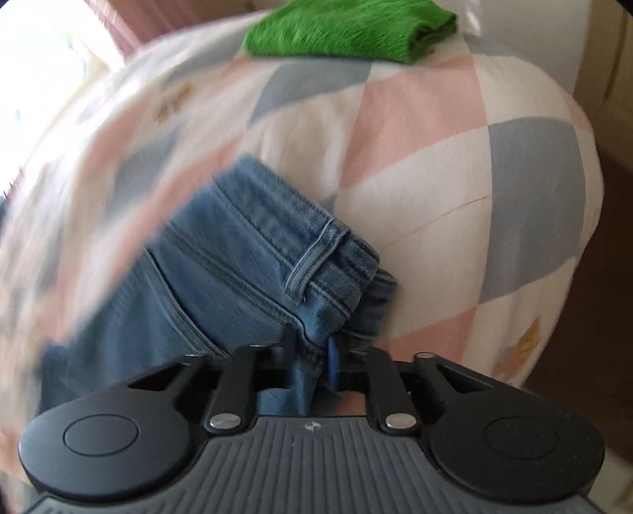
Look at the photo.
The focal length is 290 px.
[INFO] est. distance pixel (494, 107) to the folded green garment seen at (347, 28): 208 mm
[INFO] Euclidean pixel (446, 60)–pixel (339, 171): 208 mm
[INFO] Euclidean pixel (440, 332)–pixel (387, 88): 244 mm
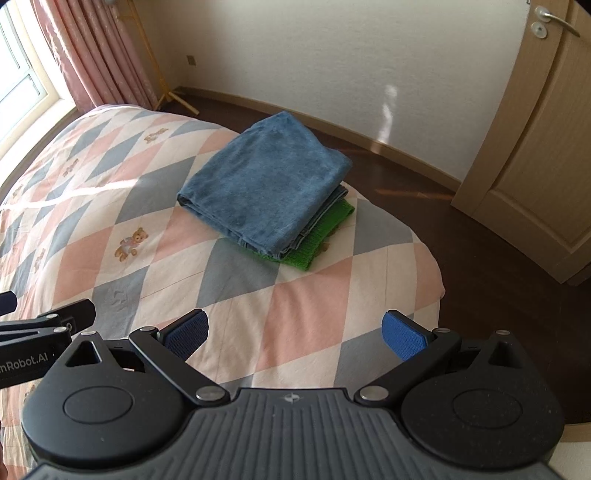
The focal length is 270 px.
[INFO] est. distance the green cloth seen at (325, 232) to pixel (96, 278): 458 mm
[INFO] Euclidean pixel (359, 44)–pixel (274, 123): 800 mm
[INFO] Euclidean pixel (397, 211)–pixel (178, 41): 1843 mm
